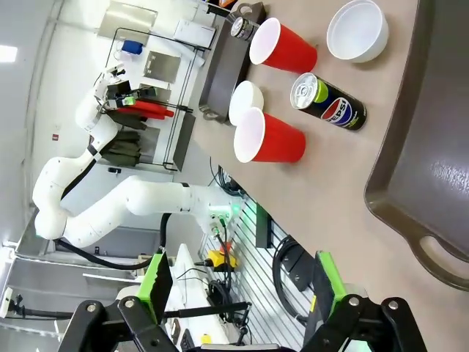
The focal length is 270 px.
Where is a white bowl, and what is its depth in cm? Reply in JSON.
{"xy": [359, 29], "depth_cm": 36.6}
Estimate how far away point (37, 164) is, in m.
3.25
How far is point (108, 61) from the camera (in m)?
3.13
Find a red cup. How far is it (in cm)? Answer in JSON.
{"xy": [264, 139], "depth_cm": 41.8}
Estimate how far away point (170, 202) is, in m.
0.89
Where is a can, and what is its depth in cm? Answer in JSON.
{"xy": [313, 95], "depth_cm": 30.9}
